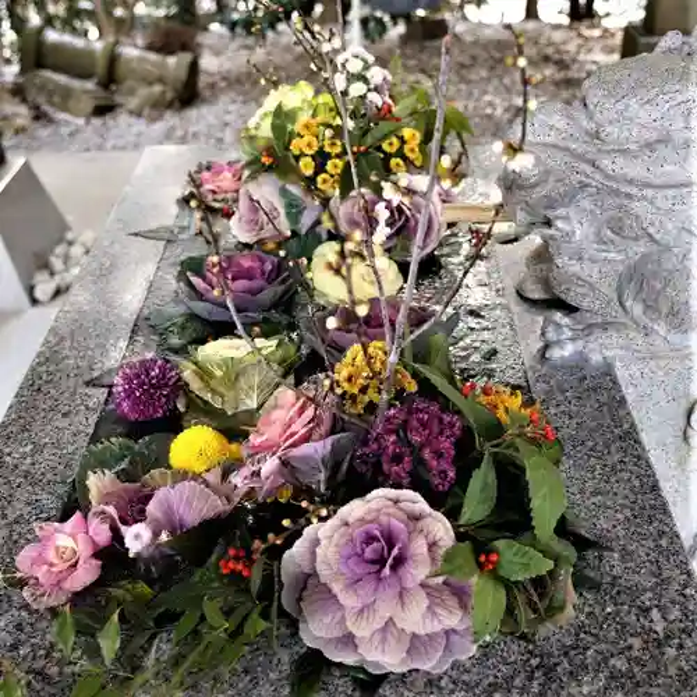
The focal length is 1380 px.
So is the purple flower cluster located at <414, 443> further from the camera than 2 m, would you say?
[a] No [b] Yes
[a]
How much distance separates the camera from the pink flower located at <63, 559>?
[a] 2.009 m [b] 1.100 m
[b]
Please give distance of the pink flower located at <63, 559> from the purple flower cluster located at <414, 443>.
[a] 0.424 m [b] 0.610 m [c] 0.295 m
[c]
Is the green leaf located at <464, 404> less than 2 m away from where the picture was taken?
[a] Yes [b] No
[a]
